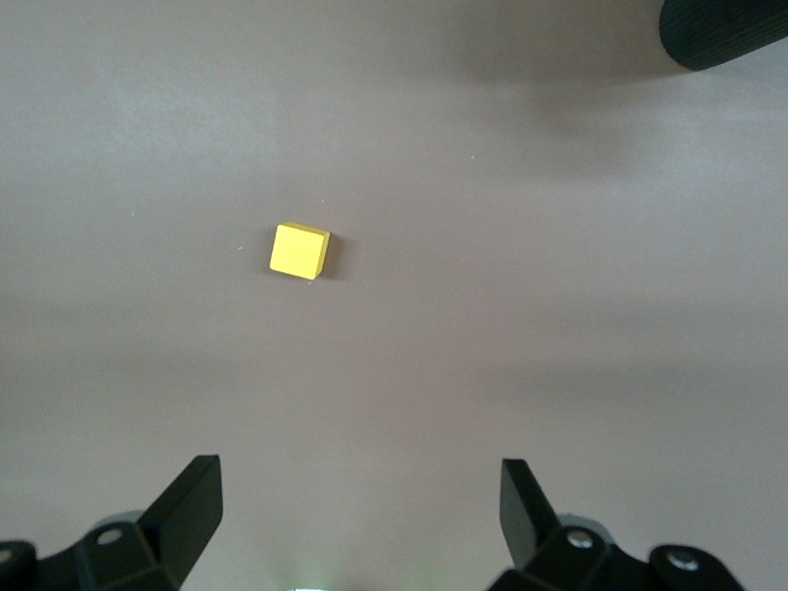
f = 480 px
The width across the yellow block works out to 5.5 centimetres.
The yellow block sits 50.3 centimetres from the camera.
